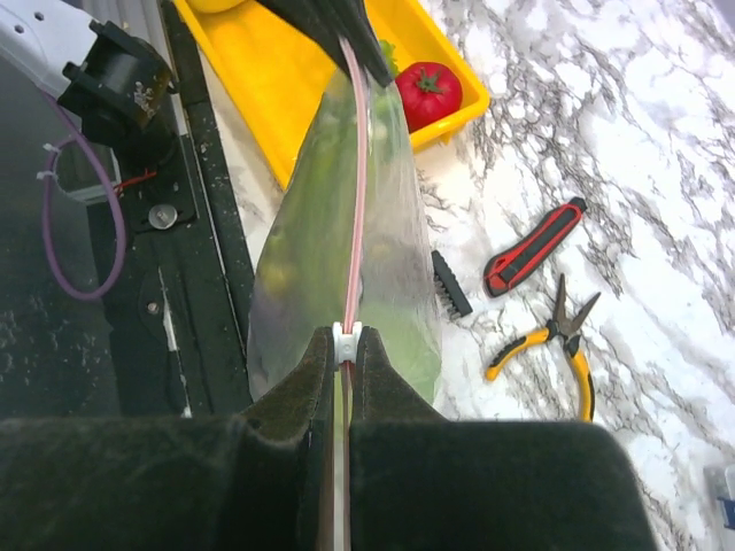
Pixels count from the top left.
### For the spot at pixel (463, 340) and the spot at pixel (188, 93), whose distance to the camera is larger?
the spot at pixel (188, 93)

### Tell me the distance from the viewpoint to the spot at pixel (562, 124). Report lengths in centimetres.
approximately 55.8 cm

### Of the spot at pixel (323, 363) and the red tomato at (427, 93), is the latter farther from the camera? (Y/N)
Y

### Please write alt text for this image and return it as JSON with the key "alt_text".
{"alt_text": "Robot grippers at a clear bag with greenish contents, above a marble-patterned table with hand tools and a yellow tray"}

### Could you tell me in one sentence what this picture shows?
A robot gripper's view of a marble-patterned table shows a zip-type bag held by its pink-edged top, with a yellow tray, a red tomato, a utility knife and pliers nearby.

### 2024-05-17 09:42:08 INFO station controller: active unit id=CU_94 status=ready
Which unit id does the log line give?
CU_94

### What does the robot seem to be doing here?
It seems to be opening or closing a clear zip bag by its slider.

